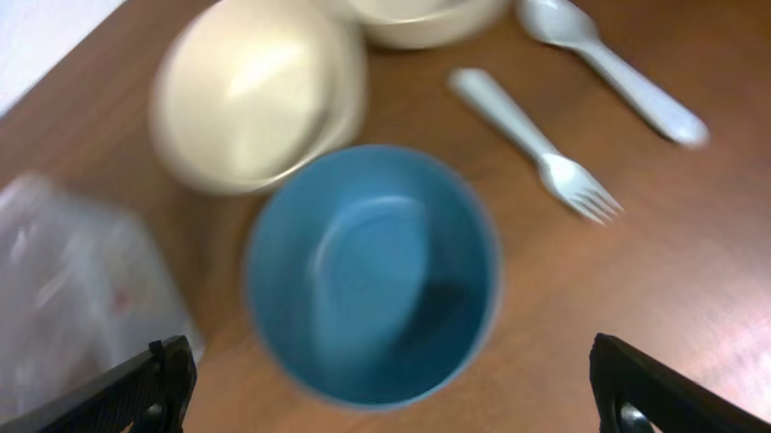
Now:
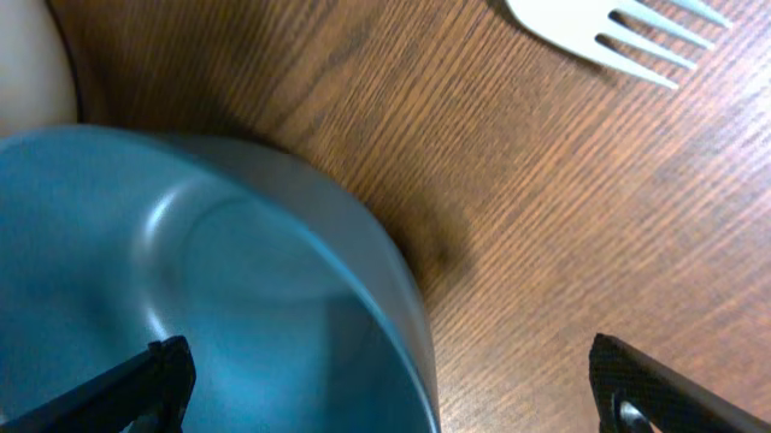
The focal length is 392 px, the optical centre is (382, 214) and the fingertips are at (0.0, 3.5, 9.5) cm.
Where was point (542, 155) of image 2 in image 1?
[549, 241]
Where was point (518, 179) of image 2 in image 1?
[538, 250]
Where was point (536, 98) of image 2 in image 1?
[550, 219]
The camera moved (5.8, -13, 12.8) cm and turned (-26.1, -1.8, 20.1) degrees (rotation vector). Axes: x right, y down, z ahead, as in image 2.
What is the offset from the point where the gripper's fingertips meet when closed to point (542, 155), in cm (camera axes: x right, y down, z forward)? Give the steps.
Match in image 1: (549, 241)
Lens distortion: small
Corrected for the turn = (549, 241) rotated by (26.1, 1.8, -20.1) degrees = (549, -16)
Shift in y = -16 - 155 = -171 px
Pixels from centre = -16 - 214 = -230 px
Depth = (focal length * move down - pixels from centre * move ahead) / shift = (392 * (-13) - (-230) * 12.8) / (-171) = (-5096 - (-2944)) / (-171) = -2152 / (-171) = 12.6 cm
Right of the camera = (x - centre x) * depth / focal length = (542 - 382) * 12.6 / 392 = 5.1 cm
Down from the camera = (y - centre y) * depth / focal length = (155 - 214) * 12.6 / 392 = -1.9 cm
From the fingertips = (right, down, depth) - fingertips = (5.1, -1.9, 12.6) - (0.0, 3.5, 9.5) = (5.1, -5.4, 3.1) cm
Between the fingers? no
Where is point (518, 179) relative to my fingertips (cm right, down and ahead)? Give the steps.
Match in image 1: (538, 250)
Lens distortion: small
Corrected for the turn = (538, 250) rotated by (26.1, 1.8, -20.1) degrees = (538, 0)
Shift in y = 0 - 179 = -179 px
Pixels from centre = 0 - 214 = -214 px
Depth = (focal length * move down - pixels from centre * move ahead) / shift = (392 * (-13) - (-214) * 12.8) / (-179) = (-5096 - (-2739.2)) / (-179) = -2356.8 / (-179) = 13.2 cm
Right of the camera = (x - centre x) * depth / focal length = (518 - 382) * 13.2 / 392 = 4.6 cm
Down from the camera = (y - centre y) * depth / focal length = (179 - 214) * 13.2 / 392 = -1.2 cm
From the fingertips = (right, down, depth) - fingertips = (4.6, -1.2, 13.2) - (0.0, 3.5, 9.5) = (4.6, -4.7, 3.7) cm
Between the fingers? no
